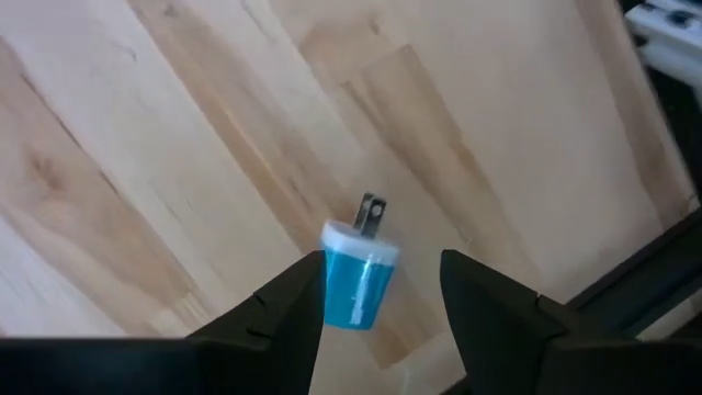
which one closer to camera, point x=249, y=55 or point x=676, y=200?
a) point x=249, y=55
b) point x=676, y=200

a) point x=249, y=55

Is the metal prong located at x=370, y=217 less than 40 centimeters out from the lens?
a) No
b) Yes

b) Yes

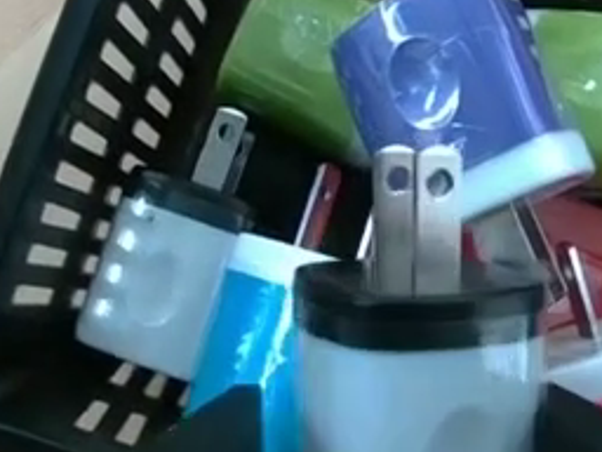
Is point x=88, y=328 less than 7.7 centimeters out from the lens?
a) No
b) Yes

a) No

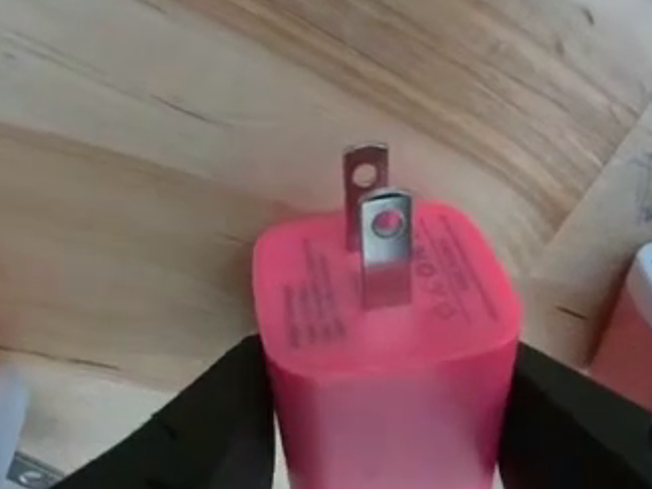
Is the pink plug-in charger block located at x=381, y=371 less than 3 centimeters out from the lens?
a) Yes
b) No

b) No

